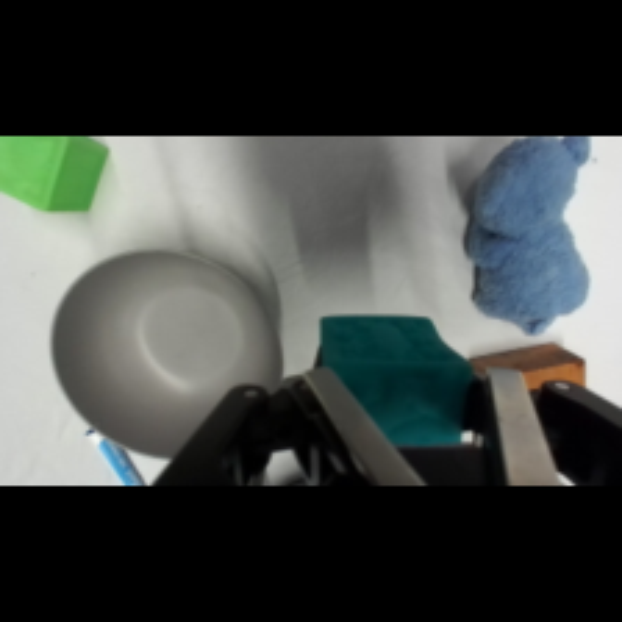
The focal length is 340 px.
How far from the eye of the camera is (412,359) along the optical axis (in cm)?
12.3

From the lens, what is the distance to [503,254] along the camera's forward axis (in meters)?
0.263

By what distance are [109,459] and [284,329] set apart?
21.6cm

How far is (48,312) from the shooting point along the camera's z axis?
0.990ft

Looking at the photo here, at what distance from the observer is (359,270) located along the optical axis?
299 millimetres

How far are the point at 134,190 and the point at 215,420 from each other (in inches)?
10.03

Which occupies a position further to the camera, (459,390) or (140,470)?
(140,470)

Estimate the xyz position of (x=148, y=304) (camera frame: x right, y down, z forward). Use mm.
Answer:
(-145, -10, 297)

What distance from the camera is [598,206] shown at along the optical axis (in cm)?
29.0

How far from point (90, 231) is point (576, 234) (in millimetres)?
420

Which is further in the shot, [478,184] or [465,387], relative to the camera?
[478,184]

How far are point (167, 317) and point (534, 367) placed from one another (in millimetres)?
331

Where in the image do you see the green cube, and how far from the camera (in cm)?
(54, 173), 22.7 cm

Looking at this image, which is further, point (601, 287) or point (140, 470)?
point (140, 470)

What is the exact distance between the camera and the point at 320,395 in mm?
98

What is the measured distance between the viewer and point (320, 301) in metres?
0.306

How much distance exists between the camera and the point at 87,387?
0.895ft

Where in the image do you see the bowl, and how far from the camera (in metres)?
(165,348), 0.312 metres

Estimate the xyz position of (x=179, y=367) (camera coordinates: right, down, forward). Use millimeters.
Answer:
(-126, 50, 317)
